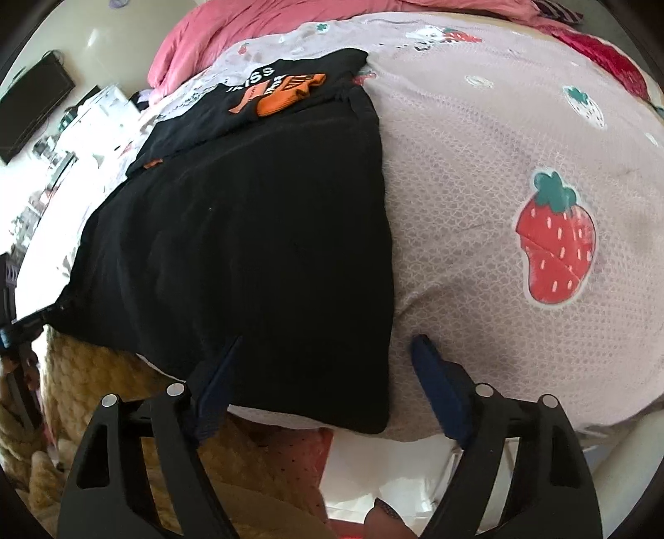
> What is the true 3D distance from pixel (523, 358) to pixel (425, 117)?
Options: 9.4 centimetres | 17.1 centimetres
17.1 centimetres
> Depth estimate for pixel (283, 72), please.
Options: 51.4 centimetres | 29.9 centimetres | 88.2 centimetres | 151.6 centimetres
29.9 centimetres
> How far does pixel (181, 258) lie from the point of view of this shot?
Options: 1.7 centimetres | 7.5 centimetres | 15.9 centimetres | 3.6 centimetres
15.9 centimetres
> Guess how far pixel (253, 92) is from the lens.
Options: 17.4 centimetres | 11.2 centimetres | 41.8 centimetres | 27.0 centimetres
27.0 centimetres
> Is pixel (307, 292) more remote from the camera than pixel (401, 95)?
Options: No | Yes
No
